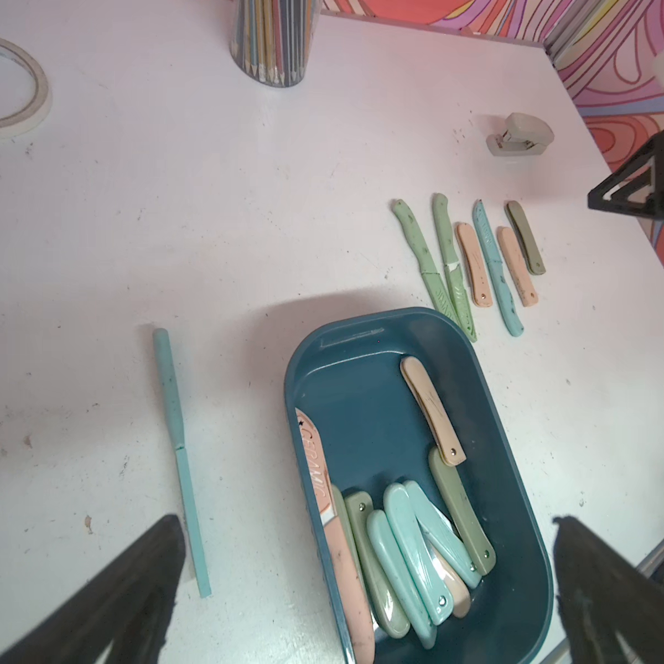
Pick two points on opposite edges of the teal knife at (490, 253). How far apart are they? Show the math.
Physical size: about 16.3 cm
Edges: (475, 203), (516, 336)
Apparent size = sqrt((516 - 475)^2 + (336 - 203)^2) = 139 px
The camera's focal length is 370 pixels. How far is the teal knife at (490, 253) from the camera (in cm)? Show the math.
Depth = focal length * physical size / apparent size = 370 * 16.3 / 139 = 43.4 cm
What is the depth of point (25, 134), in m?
0.294
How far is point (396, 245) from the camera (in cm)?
39.8
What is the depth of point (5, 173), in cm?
27.9
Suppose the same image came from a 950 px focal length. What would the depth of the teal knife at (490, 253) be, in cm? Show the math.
Depth = focal length * physical size / apparent size = 950 * 16.3 / 139 = 111.4 cm
